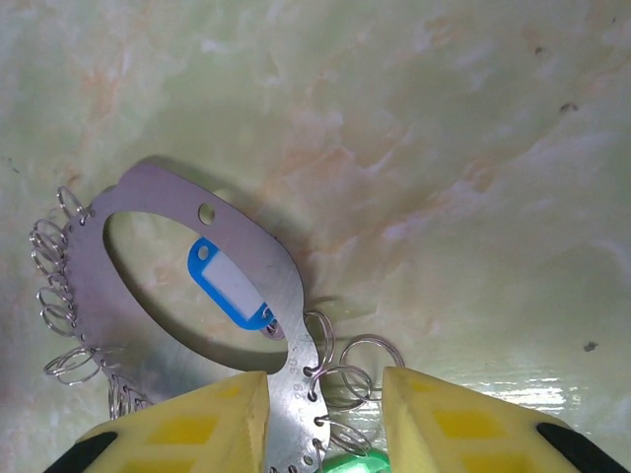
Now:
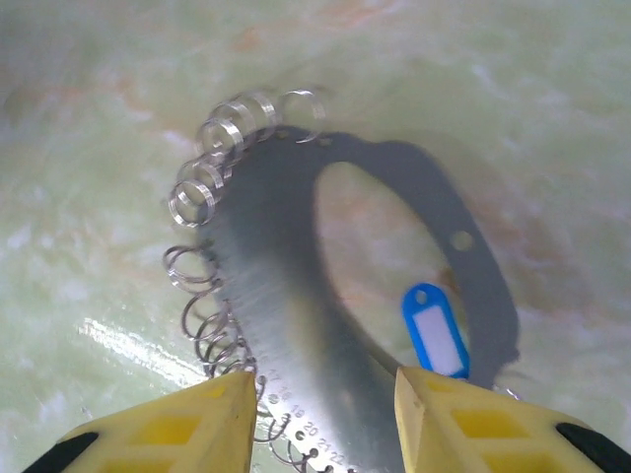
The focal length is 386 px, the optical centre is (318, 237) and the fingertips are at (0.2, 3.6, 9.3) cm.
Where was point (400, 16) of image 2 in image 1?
[134, 64]
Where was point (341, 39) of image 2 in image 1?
[115, 119]
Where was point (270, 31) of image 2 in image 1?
[78, 157]
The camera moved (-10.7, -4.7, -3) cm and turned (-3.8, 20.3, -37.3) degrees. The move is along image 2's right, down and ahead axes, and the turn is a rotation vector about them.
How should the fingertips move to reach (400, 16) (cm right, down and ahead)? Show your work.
In image 1: (134, 64)
Lens distortion: small
Corrected for the turn = (134, 64) rotated by (3.8, -20.3, 37.3) degrees = (132, -153)
Parallax in x = 132 − 400 = -268 px
Pixels from centre = 132 − 318 = -186 px
Depth = (focal length × move right − pixels from centre × move ahead) ÷ parallax = (386 × (-10.7) − (-186) × (-3)) ÷ (-268) = (-4130.2 − 558) ÷ (-268) = -4688.2 ÷ (-268) = 17.5 cm
Right of the camera ≈ 3.8 cm
Down from the camera ≈ -10.2 cm
Offset = (right, down, depth) − fingertips = (3.8, -10.2, 17.5) − (0.2, 3.6, 9.3) = (3.6, -13.8, 8.2) cm
Between the fingers? no
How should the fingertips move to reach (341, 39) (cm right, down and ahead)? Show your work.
In image 1: (115, 119)
Lens distortion: small
Corrected for the turn = (115, 119) rotated by (3.8, -20.3, 37.3) degrees = (66, -122)
Parallax in x = 66 − 341 = -275 px
Pixels from centre = 66 − 318 = -252 px
Depth = (focal length × move right − pixels from centre × move ahead) ÷ parallax = (386 × (-10.7) − (-252) × (-3)) ÷ (-275) = (-4130.2 − 756) ÷ (-275) = -4886.2 ÷ (-275) = 17.8 cm
Right of the camera = (x − centre x) × depth ÷ focal length = (341 − 318) × 17.8 ÷ 386 = 1.1 cm
Down from the camera = (y − centre y) × depth ÷ focal length = (39 − 237) × 17.8 ÷ 386 = -9.1 cm
Offset = (right, down, depth) − fingertips = (1.1, -9.1, 17.8) − (0.2, 3.6, 9.3) = (0.9, -12.7, 8.5) cm
Between the fingers? no
